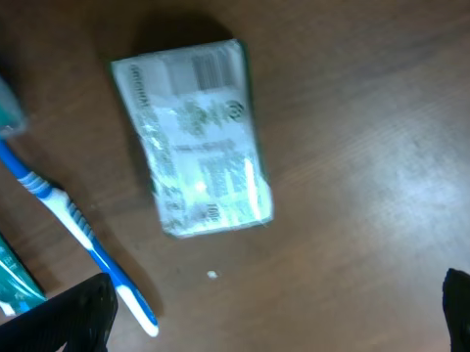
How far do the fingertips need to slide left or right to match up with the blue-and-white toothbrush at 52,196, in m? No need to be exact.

To be in line with the blue-and-white toothbrush at 52,196, the fingertips should slide 0.11 m left.

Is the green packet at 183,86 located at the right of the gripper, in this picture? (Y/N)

N

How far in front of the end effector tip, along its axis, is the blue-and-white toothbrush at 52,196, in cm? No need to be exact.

Projected onto the approach axis, the distance from the fingertips to the blue-and-white toothbrush at 52,196 comes to 7 cm.

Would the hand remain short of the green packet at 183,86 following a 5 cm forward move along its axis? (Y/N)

Y

